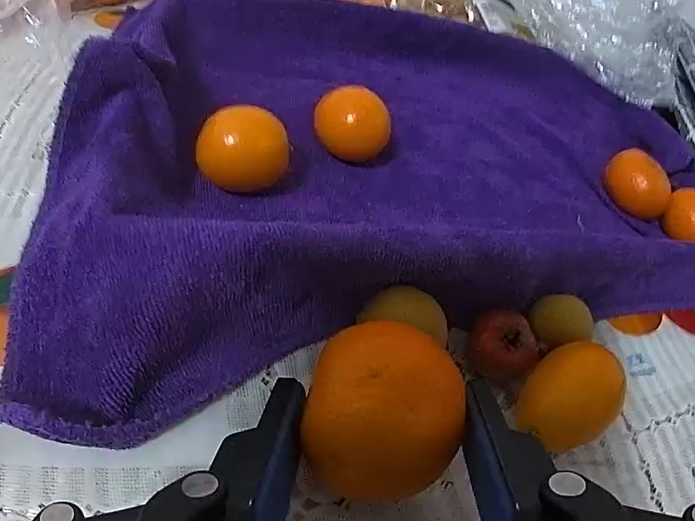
Moving sideways at a steady speed, the purple towel near <157, 287> would exit the picture slowest by heading which way, right or left?
right

If the orange-yellow fruit near <572, 395> tows the large orange near <382, 424> behind it, which way is the pair heading in the image, left or right?
right

To reach the small orange near <241, 144> starting at the large orange near <382, 424>, which would be the wrong way to move in the image, left or right?
right

If the orange-yellow fruit near <572, 395> is pushed straight away from the small orange near <241, 144>, which way does the orange-yellow fruit near <572, 395> slide in the image, left or right?
right

